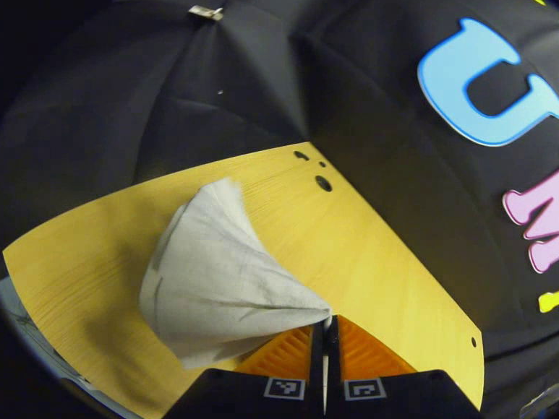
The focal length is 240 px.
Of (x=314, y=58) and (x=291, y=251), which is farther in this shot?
(x=314, y=58)

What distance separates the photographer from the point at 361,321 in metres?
0.328

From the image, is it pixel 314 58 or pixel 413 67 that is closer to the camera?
pixel 413 67

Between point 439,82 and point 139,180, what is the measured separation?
0.784 m

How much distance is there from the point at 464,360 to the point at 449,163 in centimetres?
68.6

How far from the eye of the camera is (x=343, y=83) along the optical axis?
50.3 cm

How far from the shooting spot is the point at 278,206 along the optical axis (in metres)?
0.415

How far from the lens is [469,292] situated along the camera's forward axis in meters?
0.535

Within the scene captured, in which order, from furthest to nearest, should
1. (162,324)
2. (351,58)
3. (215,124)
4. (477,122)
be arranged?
(215,124) → (351,58) → (477,122) → (162,324)

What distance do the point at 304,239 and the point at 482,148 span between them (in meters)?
0.442

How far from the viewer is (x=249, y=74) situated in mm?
549

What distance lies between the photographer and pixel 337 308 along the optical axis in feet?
1.055

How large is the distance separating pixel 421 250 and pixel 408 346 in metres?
0.378

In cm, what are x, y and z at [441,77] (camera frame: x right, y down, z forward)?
(30.3, -31.2, 30.8)

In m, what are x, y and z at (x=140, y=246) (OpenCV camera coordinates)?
(-0.155, 0.043, 0.219)

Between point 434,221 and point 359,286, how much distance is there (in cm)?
33.3

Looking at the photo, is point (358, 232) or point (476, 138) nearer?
point (476, 138)

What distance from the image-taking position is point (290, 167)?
21.50 inches

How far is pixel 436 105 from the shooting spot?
349mm

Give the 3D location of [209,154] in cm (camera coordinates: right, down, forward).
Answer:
(-22.1, -18.7, 67.5)

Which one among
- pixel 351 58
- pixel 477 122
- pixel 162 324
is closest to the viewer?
pixel 162 324

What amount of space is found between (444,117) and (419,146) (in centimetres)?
11.6

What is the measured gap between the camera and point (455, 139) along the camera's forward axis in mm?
380
